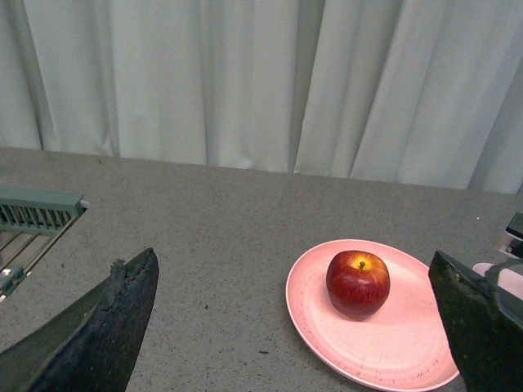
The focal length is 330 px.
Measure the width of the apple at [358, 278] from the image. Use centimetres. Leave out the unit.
7.5
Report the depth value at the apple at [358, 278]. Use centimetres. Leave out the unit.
38.1
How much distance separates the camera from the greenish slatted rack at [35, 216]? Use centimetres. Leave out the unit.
60.7
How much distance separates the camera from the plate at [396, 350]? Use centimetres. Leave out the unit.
38.2
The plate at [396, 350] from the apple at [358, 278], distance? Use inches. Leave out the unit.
3.9
